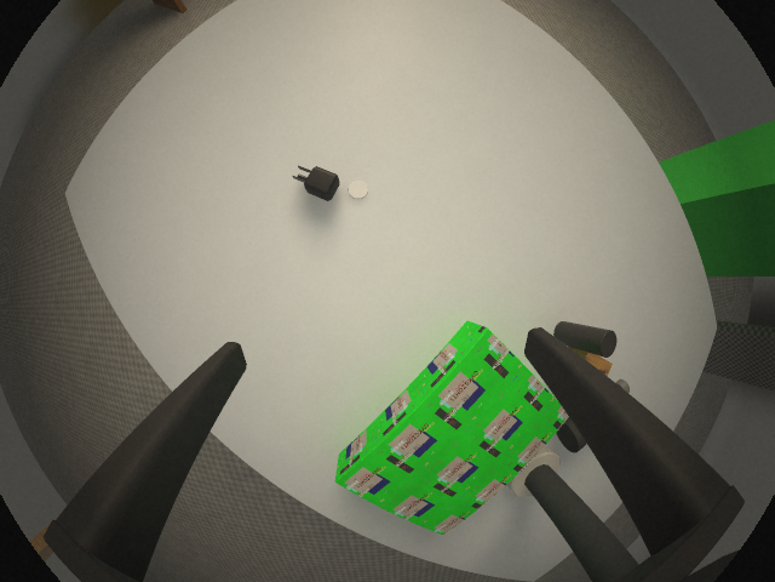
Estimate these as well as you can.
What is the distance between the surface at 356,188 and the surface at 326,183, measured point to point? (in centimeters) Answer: 4
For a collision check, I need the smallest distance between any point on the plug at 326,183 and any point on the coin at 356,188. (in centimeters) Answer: 1
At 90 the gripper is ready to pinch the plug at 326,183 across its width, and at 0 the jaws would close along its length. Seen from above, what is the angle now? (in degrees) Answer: 28
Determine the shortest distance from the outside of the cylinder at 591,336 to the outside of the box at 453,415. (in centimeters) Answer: 7
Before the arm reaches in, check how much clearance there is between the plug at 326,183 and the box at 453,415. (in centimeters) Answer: 20
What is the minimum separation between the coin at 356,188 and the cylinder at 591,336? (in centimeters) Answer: 29
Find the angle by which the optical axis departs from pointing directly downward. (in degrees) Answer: 5
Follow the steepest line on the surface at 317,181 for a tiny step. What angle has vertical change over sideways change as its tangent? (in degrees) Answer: 1
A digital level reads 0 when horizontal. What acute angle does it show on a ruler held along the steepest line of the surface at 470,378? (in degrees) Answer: 0
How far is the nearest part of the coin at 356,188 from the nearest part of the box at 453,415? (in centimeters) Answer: 18
